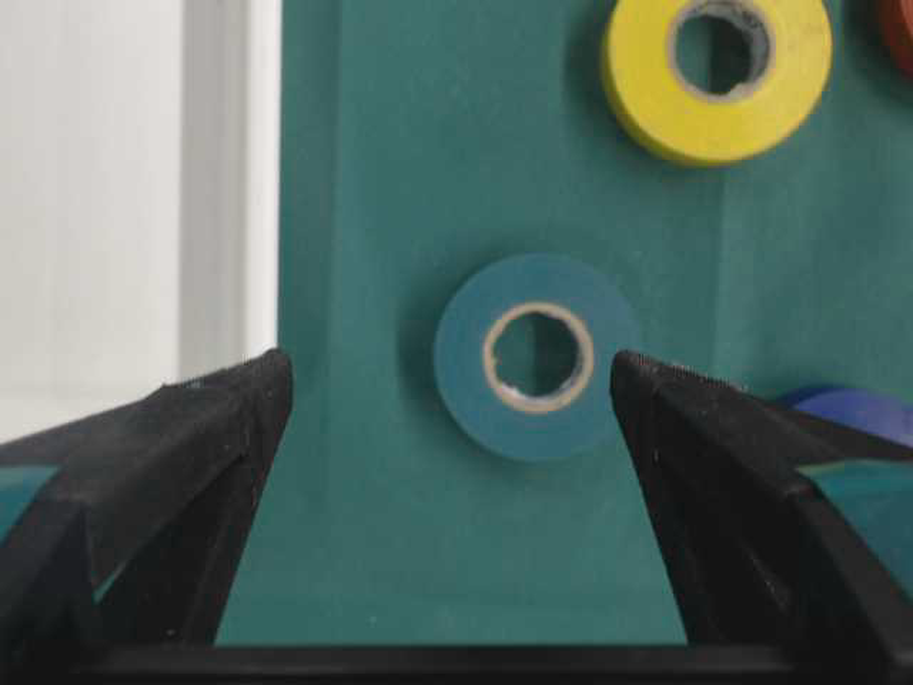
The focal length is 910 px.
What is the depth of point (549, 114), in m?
0.318
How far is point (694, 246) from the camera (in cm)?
32.1
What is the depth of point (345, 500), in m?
0.325
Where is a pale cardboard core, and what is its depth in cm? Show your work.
Pixel: (549, 403)
Edge pixels: (483, 367), (592, 349)
Size in the image = sqrt((592 - 483)^2 + (367 - 349)^2) = 110 px
Physical size: about 3.7 cm
Distance = focal length * physical size / size in the image = 910 * 3.7 / 110 = 30.6 cm
